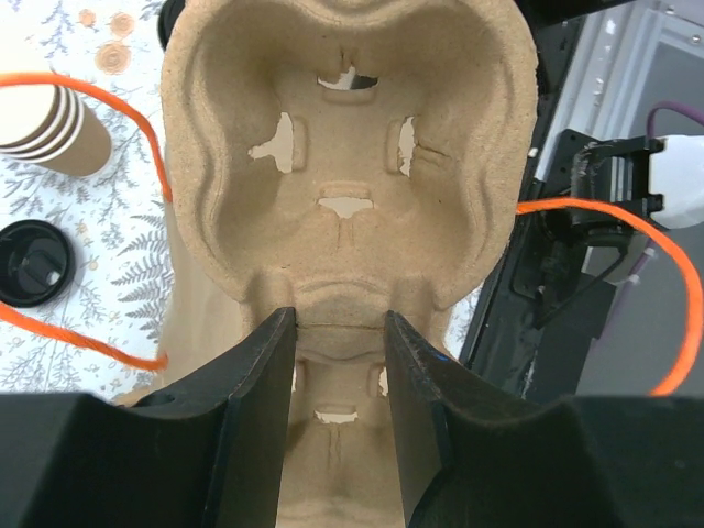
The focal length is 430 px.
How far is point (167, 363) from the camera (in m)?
0.44
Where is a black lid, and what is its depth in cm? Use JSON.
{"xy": [37, 261], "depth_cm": 44.1}
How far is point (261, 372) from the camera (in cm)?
8.9
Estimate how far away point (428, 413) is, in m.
0.07
